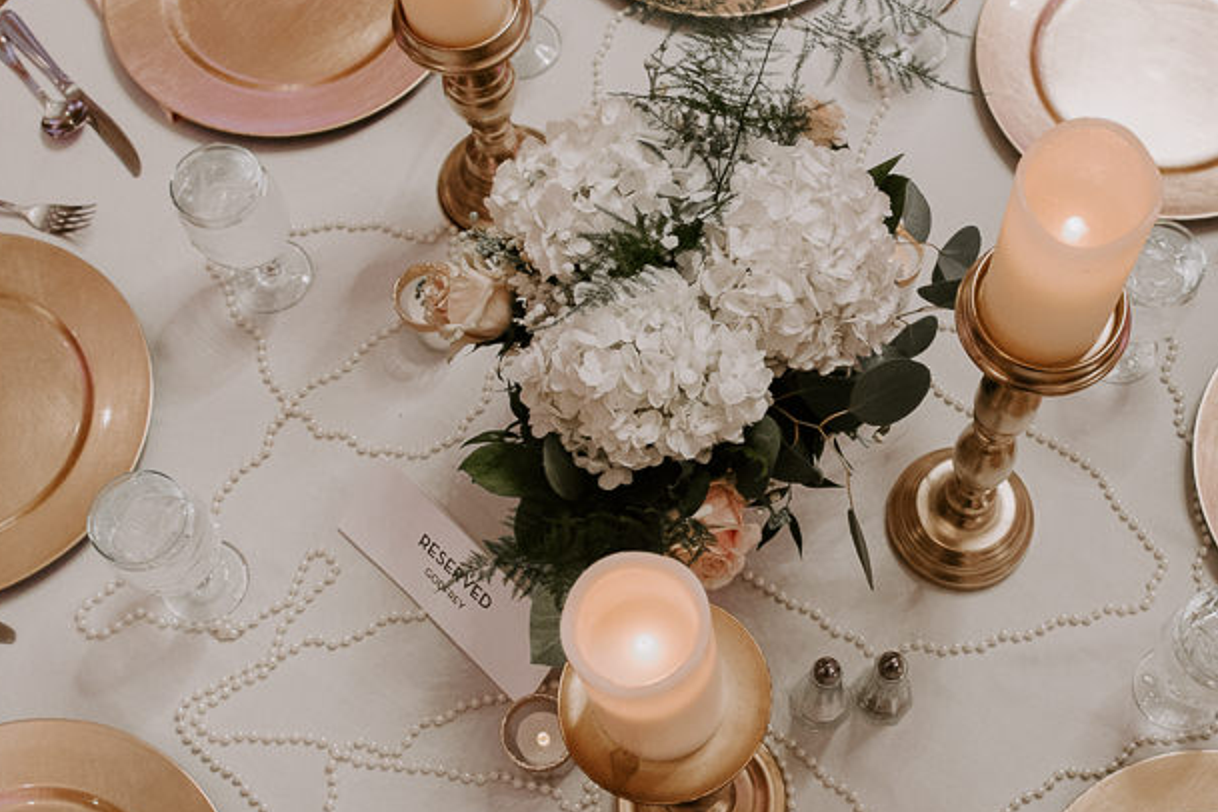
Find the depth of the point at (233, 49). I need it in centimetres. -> 145.1 cm.
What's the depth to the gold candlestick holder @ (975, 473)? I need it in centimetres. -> 124.1 cm.
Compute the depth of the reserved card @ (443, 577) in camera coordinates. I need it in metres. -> 1.290 m.
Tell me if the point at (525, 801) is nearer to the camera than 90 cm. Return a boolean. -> False
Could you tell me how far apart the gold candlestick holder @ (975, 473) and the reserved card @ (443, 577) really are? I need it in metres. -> 0.406 m.
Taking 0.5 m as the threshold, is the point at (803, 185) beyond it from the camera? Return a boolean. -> True
